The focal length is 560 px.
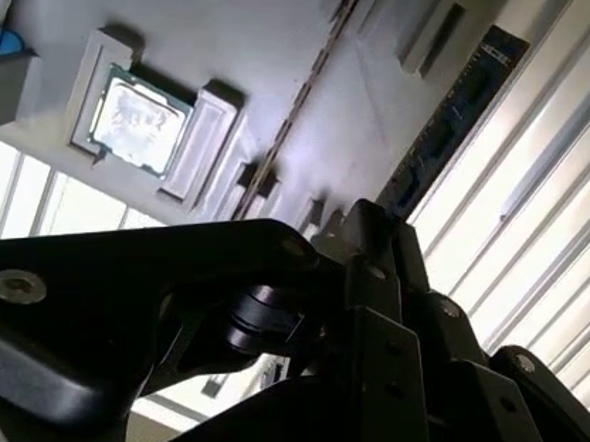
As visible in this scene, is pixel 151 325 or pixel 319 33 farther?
pixel 319 33

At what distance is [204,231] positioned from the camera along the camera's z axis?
0.104m

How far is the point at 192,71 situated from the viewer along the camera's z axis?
9.78 inches

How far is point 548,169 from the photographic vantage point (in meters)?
0.250

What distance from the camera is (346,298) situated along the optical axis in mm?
103

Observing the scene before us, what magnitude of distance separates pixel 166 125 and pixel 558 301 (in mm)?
209

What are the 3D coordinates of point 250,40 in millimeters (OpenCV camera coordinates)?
(-18, -74, 240)

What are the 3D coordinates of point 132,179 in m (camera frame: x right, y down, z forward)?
(-0.075, -0.019, 0.272)

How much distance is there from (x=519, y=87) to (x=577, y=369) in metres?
0.161

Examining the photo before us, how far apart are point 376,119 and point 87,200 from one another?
14.8 centimetres

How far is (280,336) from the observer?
10.7cm

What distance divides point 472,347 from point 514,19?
0.559ft

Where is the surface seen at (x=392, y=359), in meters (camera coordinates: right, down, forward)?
(0.015, 0.022, 0.086)

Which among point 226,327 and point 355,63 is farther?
point 355,63

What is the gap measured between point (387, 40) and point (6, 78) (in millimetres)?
156

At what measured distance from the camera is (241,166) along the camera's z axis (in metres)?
0.261

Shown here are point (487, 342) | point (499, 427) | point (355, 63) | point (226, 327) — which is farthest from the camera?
point (487, 342)

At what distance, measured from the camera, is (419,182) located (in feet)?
0.484

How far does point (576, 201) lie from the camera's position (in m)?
0.254

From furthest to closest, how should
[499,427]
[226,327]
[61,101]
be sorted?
[61,101]
[226,327]
[499,427]

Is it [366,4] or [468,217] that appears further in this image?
[468,217]

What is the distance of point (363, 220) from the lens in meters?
0.142

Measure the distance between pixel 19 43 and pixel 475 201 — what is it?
0.211 metres
